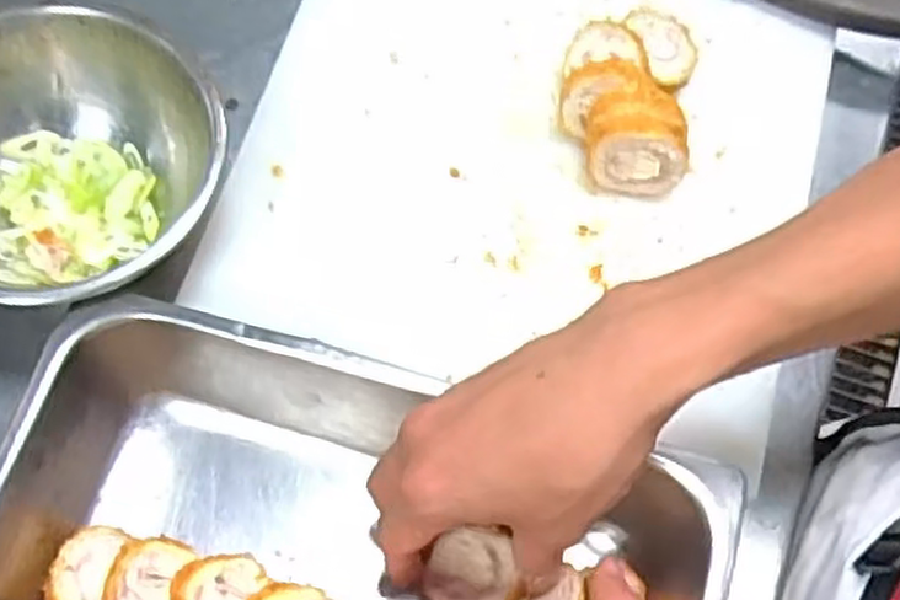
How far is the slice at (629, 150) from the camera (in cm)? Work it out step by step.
Edge pixels: (636, 90), (636, 198)
True size ≈ 5.7 cm
Apparent size = 198 − 90 = 108 px
Focal length ≈ 940 px
Depth = focal length × true size / apparent size = 940 × 5.7 / 108 = 49.6 cm
